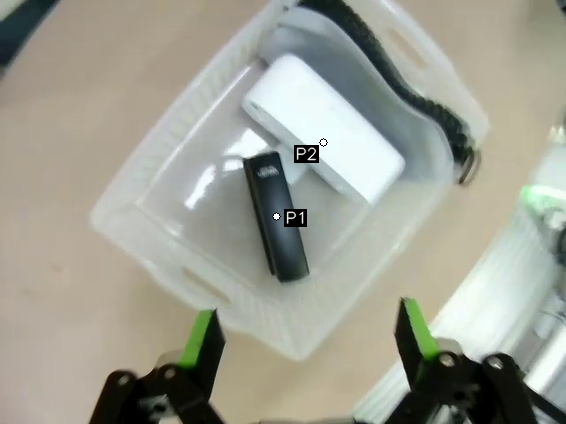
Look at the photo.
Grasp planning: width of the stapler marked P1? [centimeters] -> 3.2 centimetres
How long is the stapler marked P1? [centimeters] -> 10.8 centimetres
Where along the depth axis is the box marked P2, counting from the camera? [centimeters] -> 23.1 centimetres
